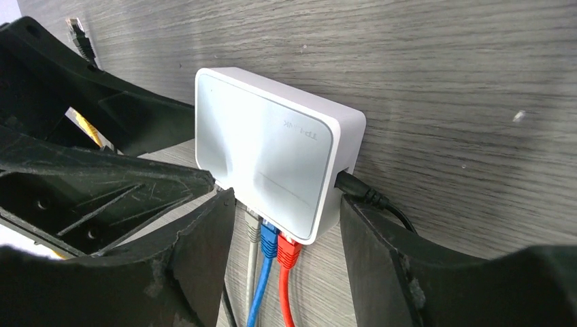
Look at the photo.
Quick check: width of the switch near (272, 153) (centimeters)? 7.0 centimeters.
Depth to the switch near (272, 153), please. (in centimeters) 14.3 centimeters.
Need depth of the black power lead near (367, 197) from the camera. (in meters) 0.128 meters.
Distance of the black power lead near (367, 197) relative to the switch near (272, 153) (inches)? 1.9 inches.
